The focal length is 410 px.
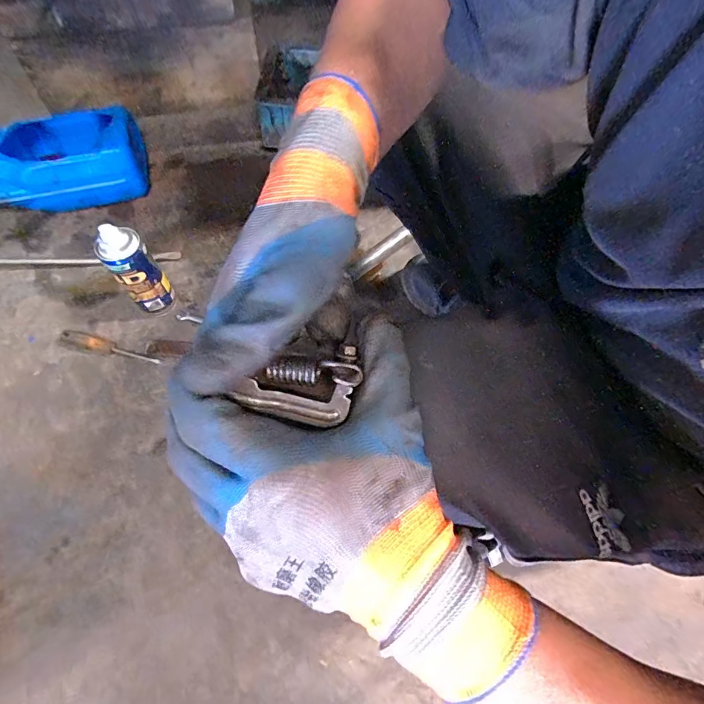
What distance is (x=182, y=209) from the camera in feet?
2.78

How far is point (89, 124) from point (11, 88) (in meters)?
0.67

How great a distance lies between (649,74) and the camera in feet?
0.65

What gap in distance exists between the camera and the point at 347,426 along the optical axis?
0.19m

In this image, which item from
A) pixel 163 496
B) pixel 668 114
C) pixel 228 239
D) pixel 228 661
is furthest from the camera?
pixel 228 239

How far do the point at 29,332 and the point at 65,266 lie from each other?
0.14m

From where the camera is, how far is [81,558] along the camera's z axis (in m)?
0.54

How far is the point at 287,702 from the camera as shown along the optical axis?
0.48 meters

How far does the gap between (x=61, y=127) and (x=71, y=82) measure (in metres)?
0.19

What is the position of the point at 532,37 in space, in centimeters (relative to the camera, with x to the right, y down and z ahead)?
(11.8, -20.7, 26.6)

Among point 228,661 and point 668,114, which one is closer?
point 668,114

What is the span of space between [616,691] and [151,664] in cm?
53.8

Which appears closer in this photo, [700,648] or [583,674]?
[583,674]

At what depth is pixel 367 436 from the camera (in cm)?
19.0

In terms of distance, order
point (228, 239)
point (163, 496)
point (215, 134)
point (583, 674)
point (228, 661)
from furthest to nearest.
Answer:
point (215, 134), point (228, 239), point (163, 496), point (228, 661), point (583, 674)

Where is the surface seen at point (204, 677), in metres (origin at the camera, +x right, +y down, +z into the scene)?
(-0.178, 0.391, 0.497)

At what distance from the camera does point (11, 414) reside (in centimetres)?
63.2

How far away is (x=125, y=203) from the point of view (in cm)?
83.0

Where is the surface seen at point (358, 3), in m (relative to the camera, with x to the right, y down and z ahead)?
(0.003, -0.215, 0.248)

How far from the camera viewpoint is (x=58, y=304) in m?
0.72

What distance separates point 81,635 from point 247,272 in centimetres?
57.6

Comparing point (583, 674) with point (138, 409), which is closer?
point (583, 674)

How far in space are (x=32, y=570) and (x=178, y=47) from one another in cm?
95.7
